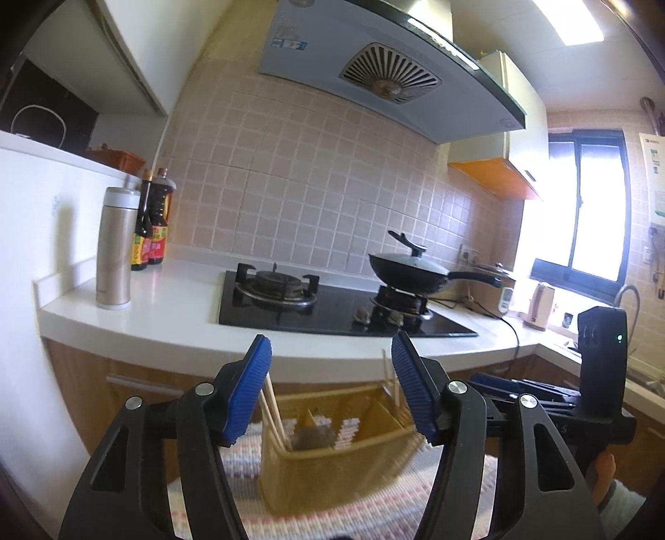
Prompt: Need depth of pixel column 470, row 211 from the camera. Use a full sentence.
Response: The distance from the camera to pixel column 470, row 211 is 48.0 inches.

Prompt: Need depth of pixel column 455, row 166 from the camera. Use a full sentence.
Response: The distance from the camera to pixel column 455, row 166 is 42.9 inches.

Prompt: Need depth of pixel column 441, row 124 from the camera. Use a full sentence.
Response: The distance from the camera to pixel column 441, row 124 is 34.3 inches.

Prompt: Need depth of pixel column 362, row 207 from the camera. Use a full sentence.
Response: The distance from the camera to pixel column 362, row 207 is 39.1 inches.

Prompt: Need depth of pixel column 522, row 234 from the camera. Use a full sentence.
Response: The distance from the camera to pixel column 522, row 234 is 46.9 inches.

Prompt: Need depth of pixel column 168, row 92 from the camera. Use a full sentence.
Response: The distance from the camera to pixel column 168, row 92 is 21.0 inches.

